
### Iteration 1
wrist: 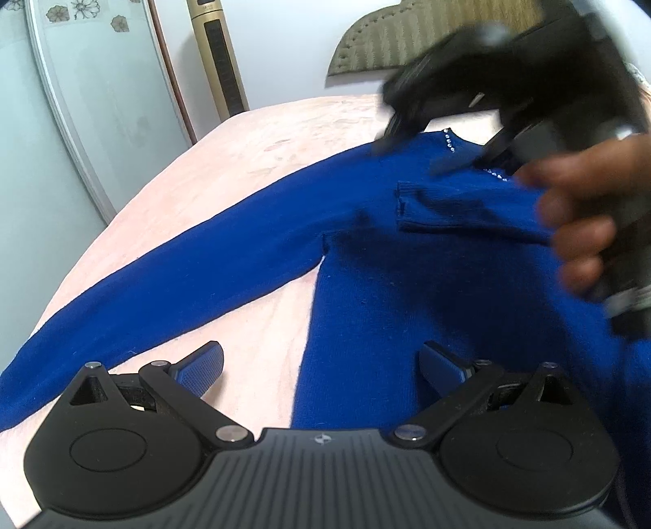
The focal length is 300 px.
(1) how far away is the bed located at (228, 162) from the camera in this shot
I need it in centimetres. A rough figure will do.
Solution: ~40 cm

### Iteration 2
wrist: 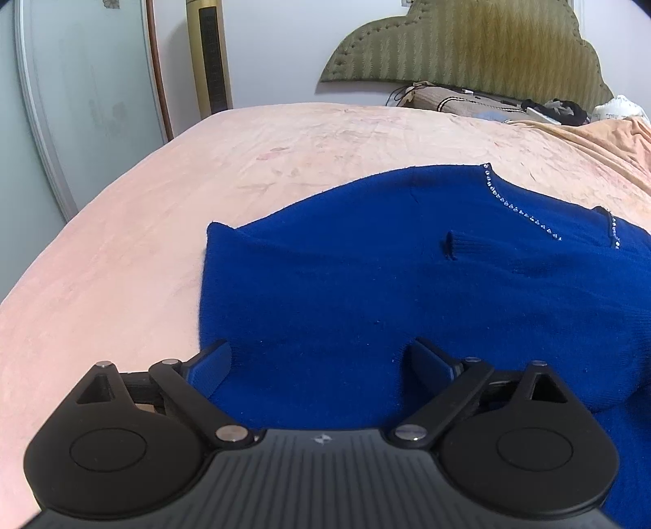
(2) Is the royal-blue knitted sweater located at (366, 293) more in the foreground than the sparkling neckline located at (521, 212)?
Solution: yes
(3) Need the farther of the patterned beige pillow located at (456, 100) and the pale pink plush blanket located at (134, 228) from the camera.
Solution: the patterned beige pillow
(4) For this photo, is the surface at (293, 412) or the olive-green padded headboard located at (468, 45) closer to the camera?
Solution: the surface at (293, 412)

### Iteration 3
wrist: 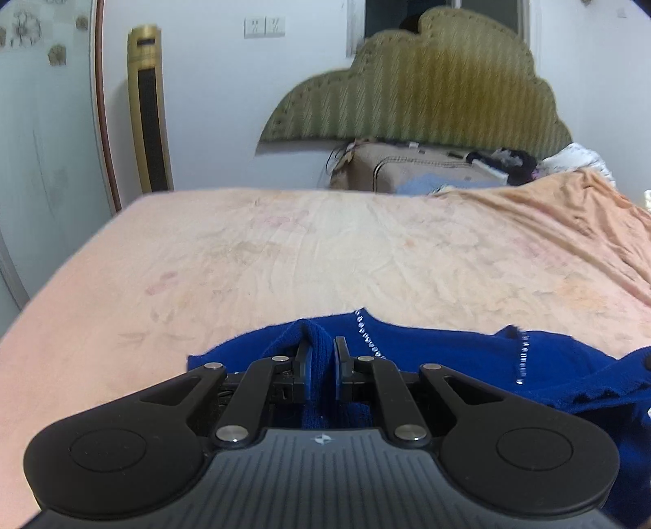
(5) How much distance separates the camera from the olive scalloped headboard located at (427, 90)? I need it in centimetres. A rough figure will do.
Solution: ~119 cm

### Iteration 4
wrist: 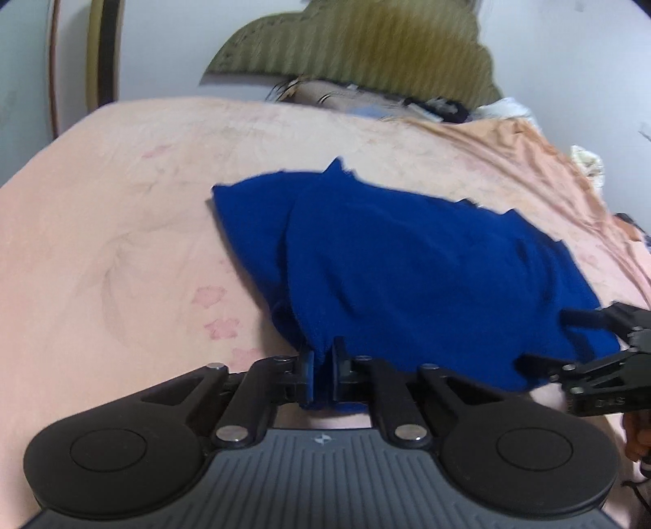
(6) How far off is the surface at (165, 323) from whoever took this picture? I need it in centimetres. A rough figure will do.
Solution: ~17 cm

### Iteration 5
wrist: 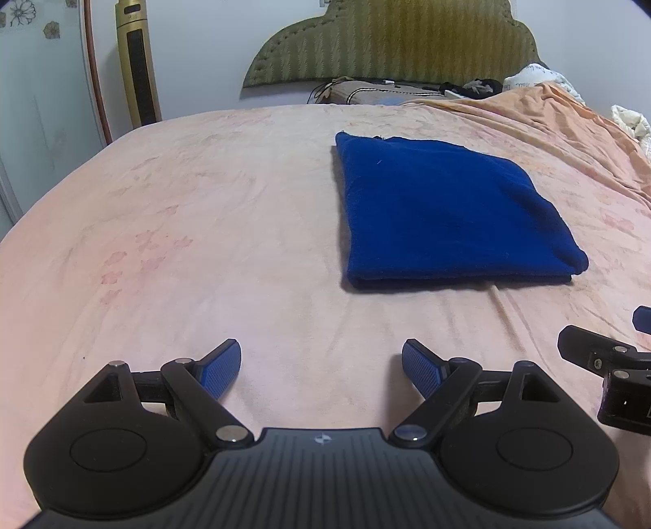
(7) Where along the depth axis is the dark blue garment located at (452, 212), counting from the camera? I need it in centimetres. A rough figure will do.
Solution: ~24 cm
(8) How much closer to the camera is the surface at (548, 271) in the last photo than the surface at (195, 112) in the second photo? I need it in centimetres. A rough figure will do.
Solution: 99 cm

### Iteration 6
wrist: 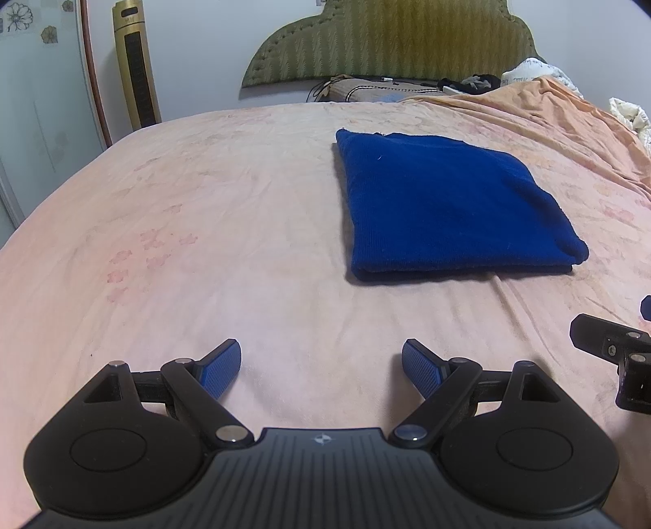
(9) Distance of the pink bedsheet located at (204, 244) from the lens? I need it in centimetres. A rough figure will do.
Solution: ~25 cm
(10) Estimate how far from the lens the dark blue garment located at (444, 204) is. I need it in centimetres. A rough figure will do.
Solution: ~24 cm
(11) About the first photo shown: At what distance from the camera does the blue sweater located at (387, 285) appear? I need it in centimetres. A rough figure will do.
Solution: ~19 cm
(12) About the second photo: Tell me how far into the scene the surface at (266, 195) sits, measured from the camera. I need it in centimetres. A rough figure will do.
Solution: ~27 cm
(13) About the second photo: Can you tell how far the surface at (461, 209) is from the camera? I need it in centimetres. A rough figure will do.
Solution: ~24 cm
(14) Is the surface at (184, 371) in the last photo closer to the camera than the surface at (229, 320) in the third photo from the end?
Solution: yes
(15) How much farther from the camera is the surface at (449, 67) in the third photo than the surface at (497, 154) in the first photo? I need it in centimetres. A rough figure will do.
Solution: 97 cm
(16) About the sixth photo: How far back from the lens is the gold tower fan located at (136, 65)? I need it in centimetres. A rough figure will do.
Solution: ~81 cm
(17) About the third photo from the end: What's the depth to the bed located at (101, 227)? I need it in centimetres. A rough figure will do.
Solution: ~21 cm
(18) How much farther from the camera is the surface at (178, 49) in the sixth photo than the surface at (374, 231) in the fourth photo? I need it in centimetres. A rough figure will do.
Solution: 75 cm
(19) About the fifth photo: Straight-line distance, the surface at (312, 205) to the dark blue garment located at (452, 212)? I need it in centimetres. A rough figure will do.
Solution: ~13 cm
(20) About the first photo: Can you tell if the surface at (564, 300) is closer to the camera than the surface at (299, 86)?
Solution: yes
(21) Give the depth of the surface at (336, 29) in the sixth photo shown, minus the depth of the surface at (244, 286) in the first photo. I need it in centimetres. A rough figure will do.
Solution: 87 cm
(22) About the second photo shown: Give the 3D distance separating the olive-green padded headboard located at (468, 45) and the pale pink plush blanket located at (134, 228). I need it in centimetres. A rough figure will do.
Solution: ~153 cm
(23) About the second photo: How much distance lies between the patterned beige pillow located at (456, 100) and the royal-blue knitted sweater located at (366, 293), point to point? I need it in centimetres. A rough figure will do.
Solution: ~105 cm
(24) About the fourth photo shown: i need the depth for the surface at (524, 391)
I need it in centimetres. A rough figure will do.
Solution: ~17 cm
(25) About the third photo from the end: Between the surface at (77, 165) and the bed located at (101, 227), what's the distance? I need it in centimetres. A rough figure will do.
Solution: ~16 cm
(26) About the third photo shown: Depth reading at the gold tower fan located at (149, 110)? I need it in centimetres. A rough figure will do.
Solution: ~83 cm
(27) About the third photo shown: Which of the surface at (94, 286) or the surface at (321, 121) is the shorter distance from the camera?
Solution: the surface at (94, 286)
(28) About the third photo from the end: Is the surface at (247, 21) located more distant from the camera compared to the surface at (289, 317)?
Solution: yes
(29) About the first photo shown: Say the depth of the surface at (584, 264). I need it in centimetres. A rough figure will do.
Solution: ~10 cm
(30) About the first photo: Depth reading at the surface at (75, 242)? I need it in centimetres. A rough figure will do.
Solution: ~65 cm
